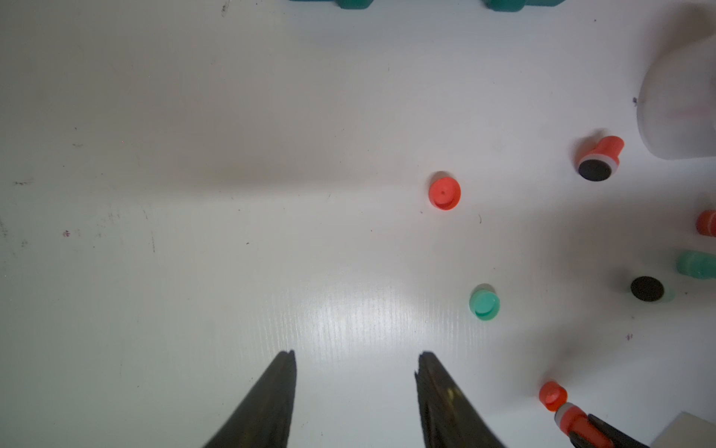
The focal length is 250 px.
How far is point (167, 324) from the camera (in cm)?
20.1
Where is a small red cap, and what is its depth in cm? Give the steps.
Location: (443, 192)
Edge pixels: (430, 186), (459, 200)
Apparent span = √((459 − 430)² + (200 − 186)²) = 32 px
True span ≈ 2.7 cm
Distance = focal length × true span ÷ apparent span = 250 × 2.7 ÷ 32 = 21.1 cm
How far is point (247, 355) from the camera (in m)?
0.213
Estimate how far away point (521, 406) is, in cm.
25.9
